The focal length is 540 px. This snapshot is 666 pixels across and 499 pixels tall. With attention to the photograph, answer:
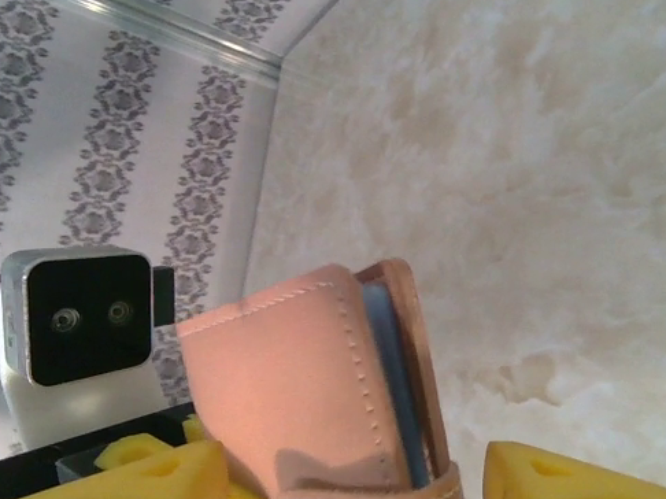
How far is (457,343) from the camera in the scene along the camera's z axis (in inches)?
13.63

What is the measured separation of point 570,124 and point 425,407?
0.255m

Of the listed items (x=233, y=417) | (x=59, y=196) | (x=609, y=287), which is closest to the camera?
(x=233, y=417)

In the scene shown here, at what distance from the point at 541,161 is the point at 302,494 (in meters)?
0.265

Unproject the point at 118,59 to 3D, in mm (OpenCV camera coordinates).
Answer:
(-301, -267, 773)

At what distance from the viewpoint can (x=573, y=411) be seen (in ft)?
0.850

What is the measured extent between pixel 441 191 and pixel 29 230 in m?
0.555

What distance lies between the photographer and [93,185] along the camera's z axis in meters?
0.739

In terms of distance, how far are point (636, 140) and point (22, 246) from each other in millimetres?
692

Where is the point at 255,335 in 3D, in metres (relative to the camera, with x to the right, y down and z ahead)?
(-0.016, 0.018, 0.114)

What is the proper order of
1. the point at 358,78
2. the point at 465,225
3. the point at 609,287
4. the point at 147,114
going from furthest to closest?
1. the point at 147,114
2. the point at 358,78
3. the point at 465,225
4. the point at 609,287

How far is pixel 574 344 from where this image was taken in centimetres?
26.7

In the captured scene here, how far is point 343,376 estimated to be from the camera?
9.8 cm

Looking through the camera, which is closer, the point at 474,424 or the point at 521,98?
the point at 474,424

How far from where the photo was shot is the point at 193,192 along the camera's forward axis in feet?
2.631

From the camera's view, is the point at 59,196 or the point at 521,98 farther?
the point at 59,196

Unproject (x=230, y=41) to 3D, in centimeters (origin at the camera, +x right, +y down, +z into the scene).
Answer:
(-15.3, -31.3, 82.7)

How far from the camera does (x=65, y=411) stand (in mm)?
181

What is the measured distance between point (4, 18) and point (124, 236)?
0.313 metres

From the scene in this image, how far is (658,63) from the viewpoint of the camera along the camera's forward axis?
0.260m

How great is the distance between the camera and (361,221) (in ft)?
1.628
